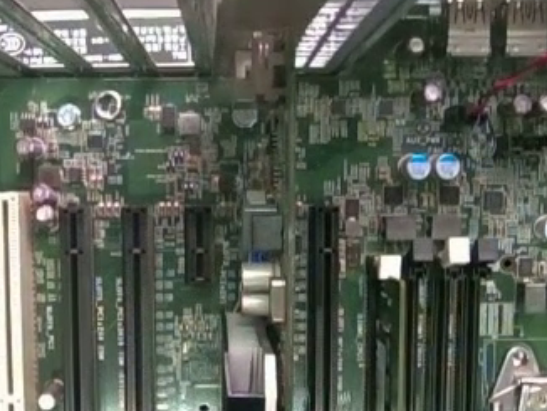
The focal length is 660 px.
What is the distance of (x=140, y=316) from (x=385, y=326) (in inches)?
3.25

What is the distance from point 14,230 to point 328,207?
0.102 m

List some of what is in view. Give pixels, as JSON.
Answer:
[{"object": "graphics card", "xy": [250, 395]}]

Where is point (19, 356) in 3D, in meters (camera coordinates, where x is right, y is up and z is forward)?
(-0.083, -0.049, 0.207)

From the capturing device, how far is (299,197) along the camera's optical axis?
0.223 meters

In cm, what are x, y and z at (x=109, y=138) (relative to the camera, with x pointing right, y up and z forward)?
(-5.5, 2.2, 21.8)

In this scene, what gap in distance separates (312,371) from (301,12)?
125 mm

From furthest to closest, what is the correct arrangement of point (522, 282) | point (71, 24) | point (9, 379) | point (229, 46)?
point (522, 282) → point (9, 379) → point (229, 46) → point (71, 24)

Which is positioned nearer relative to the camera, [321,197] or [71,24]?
[71,24]

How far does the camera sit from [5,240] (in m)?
0.206

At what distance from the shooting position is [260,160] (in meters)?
0.222

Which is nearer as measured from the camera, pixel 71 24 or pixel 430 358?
pixel 71 24

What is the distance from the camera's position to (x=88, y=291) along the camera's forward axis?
0.217m

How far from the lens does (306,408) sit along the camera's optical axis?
221 mm

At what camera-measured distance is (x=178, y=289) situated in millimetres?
221

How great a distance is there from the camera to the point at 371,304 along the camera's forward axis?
22.5 cm

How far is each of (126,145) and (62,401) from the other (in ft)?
0.294

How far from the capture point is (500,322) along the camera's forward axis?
8.97 inches
